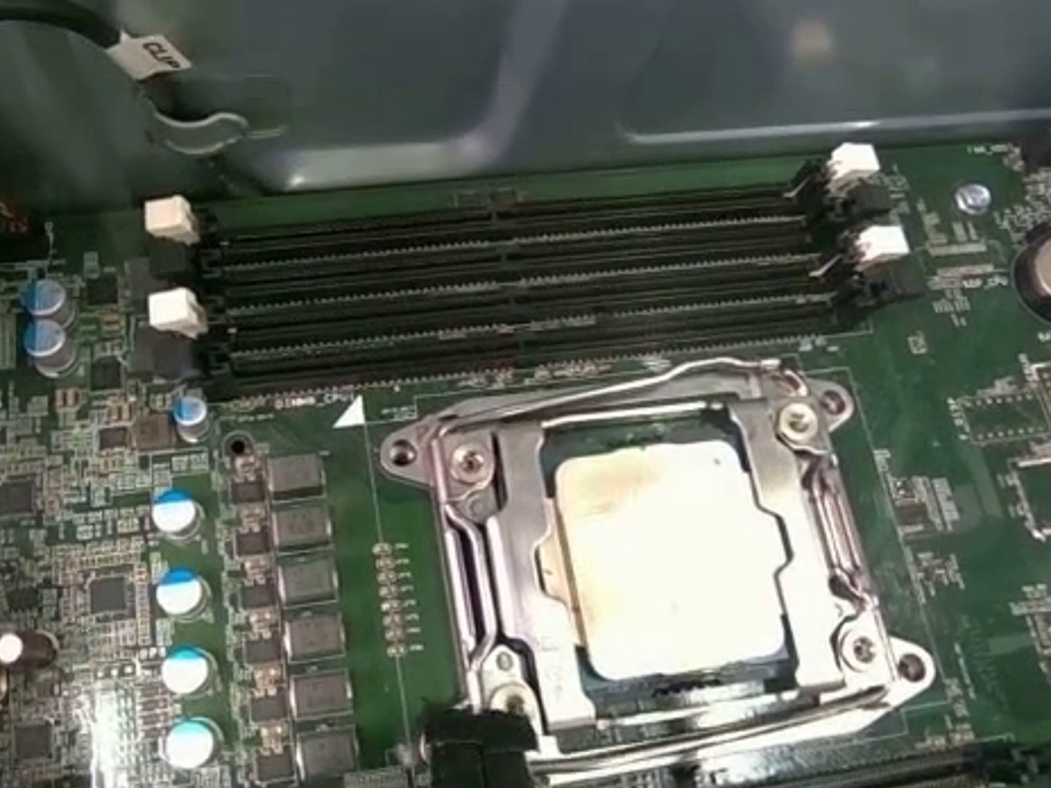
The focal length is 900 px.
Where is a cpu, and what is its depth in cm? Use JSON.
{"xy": [680, 553], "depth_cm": 17.5}
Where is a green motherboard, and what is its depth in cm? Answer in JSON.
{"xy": [66, 306], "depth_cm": 18.3}
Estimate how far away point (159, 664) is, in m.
0.17
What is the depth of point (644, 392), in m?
0.19
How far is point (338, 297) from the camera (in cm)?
19.4
